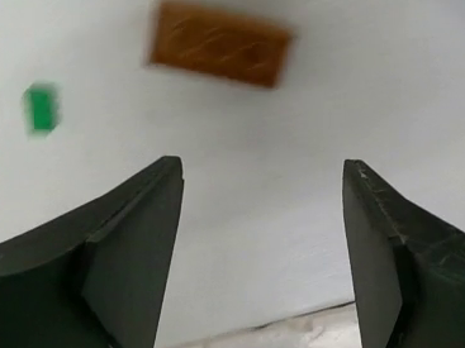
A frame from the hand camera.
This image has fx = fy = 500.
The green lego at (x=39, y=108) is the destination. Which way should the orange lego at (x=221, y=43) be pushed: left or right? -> left
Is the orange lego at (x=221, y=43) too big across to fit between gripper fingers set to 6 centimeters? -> nope
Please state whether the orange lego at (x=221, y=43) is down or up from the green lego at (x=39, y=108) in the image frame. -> up
